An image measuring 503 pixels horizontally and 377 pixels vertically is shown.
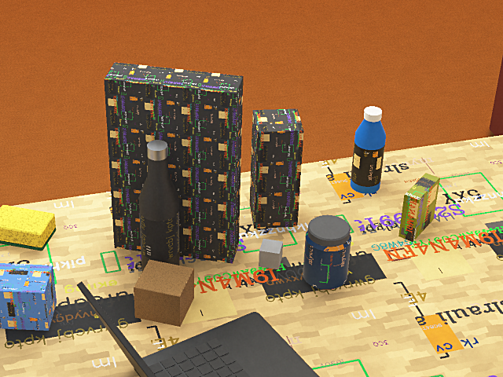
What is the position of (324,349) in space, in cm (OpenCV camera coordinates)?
(10.5, 23.4, 149.9)

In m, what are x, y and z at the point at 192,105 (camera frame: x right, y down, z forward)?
(-0.086, -0.120, 1.500)

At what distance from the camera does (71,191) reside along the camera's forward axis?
3218 millimetres

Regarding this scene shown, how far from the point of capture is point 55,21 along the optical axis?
4184 mm

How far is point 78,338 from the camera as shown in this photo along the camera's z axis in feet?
4.938

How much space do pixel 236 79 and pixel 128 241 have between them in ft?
1.112

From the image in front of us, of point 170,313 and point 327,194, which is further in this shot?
point 327,194

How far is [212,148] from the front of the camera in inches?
60.48

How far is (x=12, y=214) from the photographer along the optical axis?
168.9cm

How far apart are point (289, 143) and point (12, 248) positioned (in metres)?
0.478

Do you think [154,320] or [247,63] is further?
[247,63]

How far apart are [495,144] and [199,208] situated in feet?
2.193

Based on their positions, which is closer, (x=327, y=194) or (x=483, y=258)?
(x=483, y=258)

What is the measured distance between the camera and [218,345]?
1481 mm

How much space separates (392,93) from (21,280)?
8.156 ft

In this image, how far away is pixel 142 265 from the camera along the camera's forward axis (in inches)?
63.83

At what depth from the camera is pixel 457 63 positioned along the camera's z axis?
398.6 cm
